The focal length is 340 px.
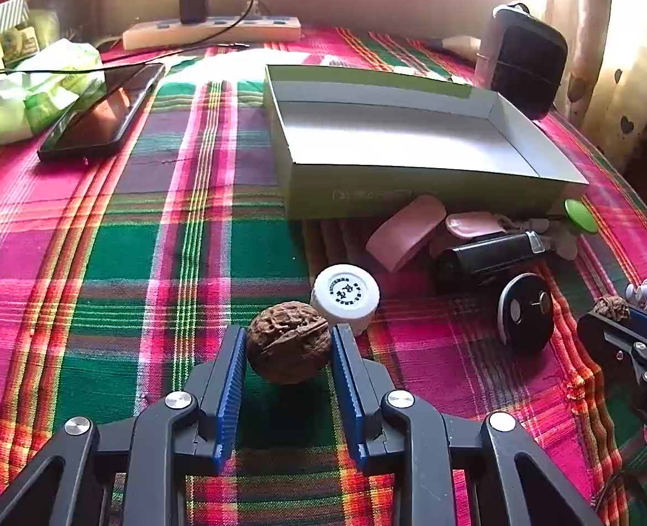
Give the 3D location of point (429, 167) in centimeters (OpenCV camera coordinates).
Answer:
(5.6, -4.8, 16.7)

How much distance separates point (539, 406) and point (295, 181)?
0.533ft

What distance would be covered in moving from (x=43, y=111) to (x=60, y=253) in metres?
0.16

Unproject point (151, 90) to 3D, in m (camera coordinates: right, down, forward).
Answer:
(-0.156, -0.160, 0.257)

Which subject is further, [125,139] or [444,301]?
[125,139]

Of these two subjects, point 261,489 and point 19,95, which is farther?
point 19,95

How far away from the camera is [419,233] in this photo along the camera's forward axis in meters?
0.16

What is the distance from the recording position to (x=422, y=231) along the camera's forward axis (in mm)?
158

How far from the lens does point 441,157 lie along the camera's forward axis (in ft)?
0.80

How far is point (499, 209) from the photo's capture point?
0.672 feet

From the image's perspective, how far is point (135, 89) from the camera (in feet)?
0.80

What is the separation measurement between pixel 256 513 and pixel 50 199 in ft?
0.68

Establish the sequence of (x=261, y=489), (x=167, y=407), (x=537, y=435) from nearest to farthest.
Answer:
(x=167, y=407), (x=261, y=489), (x=537, y=435)

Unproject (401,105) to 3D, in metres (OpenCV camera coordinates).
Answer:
(0.075, -0.144, 0.286)

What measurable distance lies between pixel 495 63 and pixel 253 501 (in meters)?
0.43

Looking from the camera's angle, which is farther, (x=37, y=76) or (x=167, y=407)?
(x=37, y=76)

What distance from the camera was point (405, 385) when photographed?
5.16 inches

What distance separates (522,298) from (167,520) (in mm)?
160

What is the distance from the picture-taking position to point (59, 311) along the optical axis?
0.12 meters

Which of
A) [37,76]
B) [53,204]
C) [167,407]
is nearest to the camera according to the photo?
[167,407]

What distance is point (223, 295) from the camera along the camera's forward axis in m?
0.15

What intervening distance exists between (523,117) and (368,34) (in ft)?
1.23

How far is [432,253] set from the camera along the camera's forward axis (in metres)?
0.18
